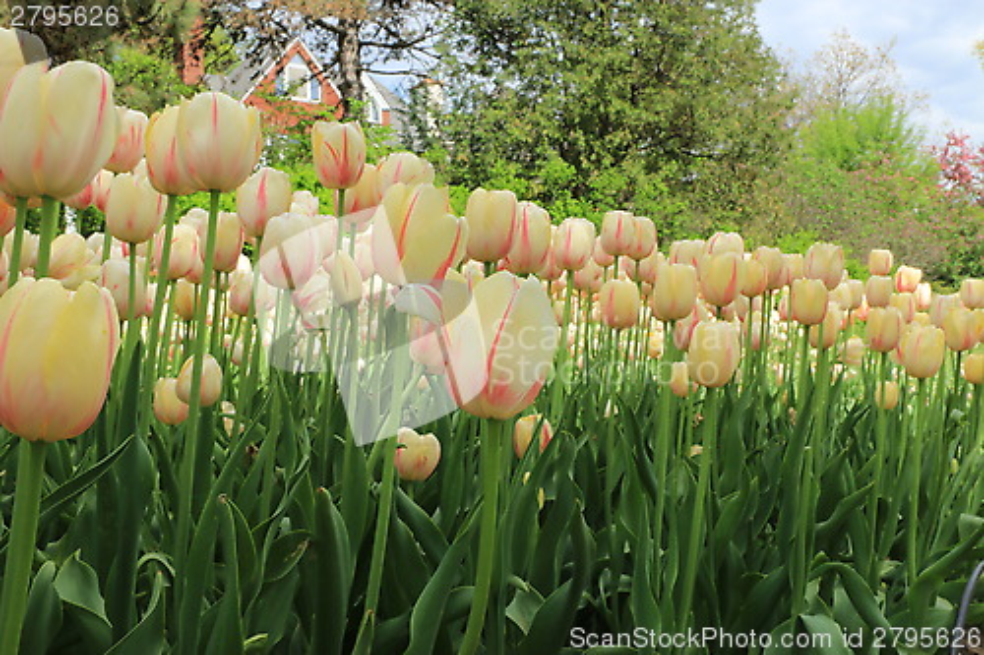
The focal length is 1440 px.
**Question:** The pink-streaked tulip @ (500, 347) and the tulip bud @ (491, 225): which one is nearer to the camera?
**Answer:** The pink-streaked tulip.

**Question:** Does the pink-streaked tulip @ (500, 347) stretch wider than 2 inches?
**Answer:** Yes.

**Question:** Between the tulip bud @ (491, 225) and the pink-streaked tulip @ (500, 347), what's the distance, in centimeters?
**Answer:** 30.1 centimeters.

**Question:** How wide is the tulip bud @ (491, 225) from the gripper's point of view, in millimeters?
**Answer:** 54 millimeters.

